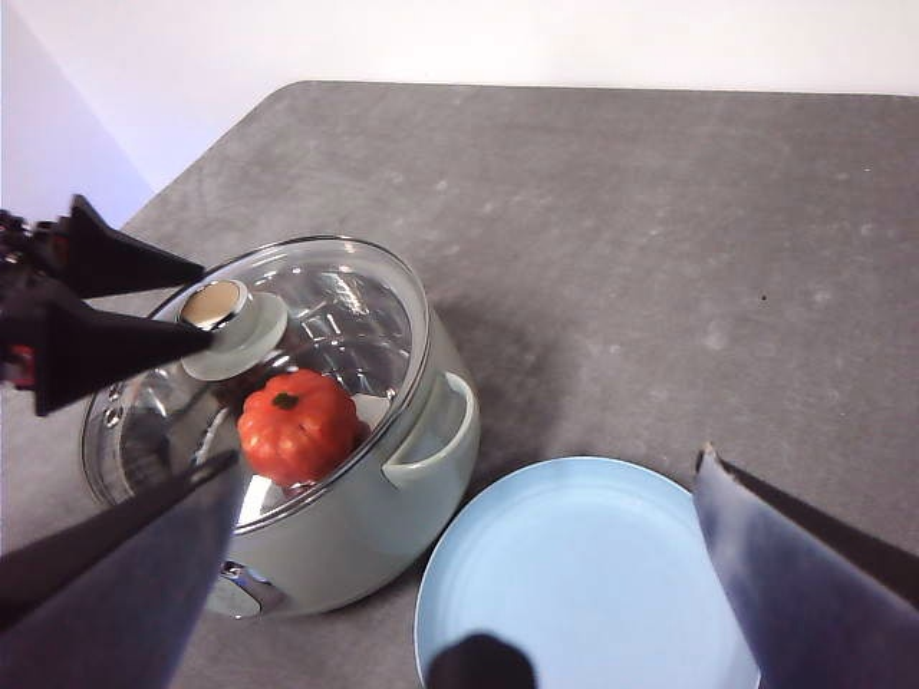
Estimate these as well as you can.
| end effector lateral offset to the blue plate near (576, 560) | 6.9 centimetres right |
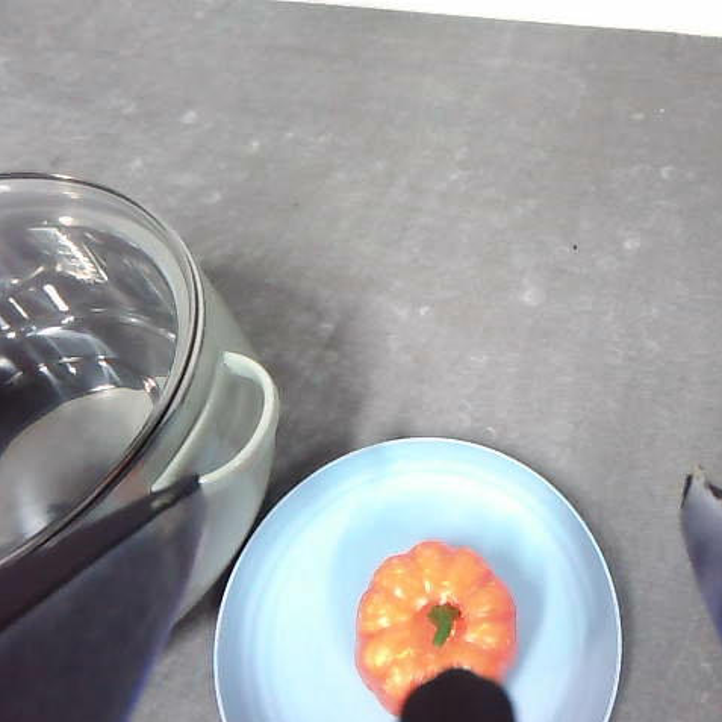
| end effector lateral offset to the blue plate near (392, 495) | 3.1 centimetres left |
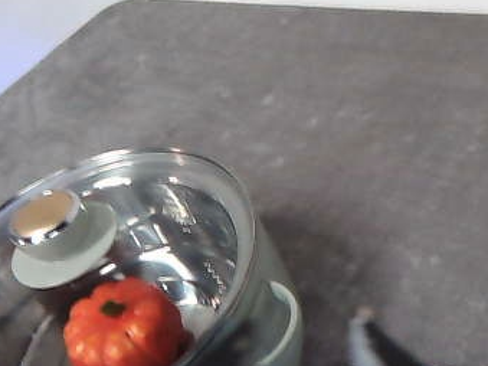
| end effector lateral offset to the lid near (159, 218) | 11.6 centimetres left |
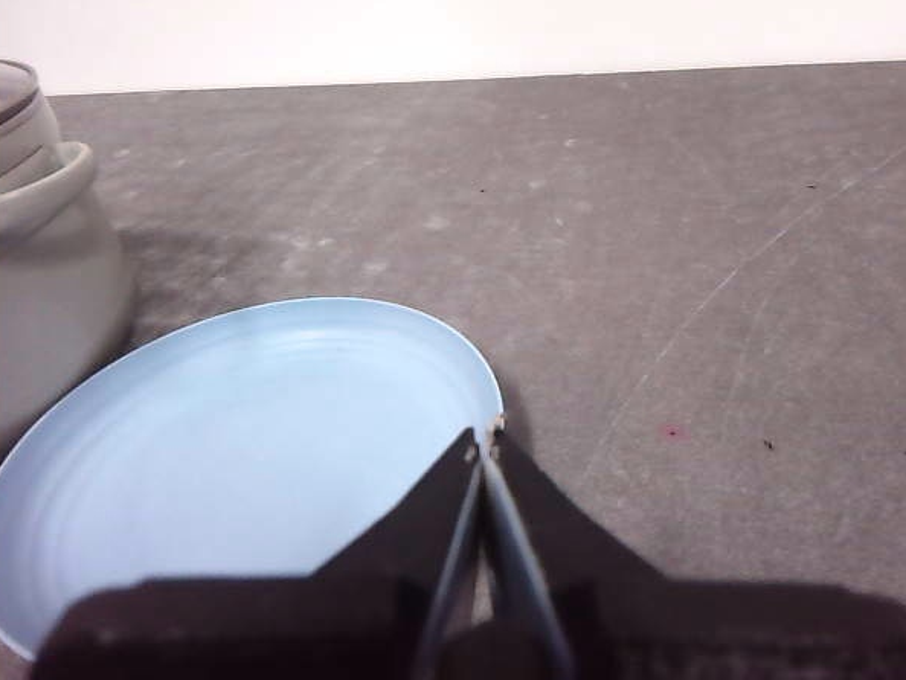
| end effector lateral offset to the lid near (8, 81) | 23.0 centimetres left |
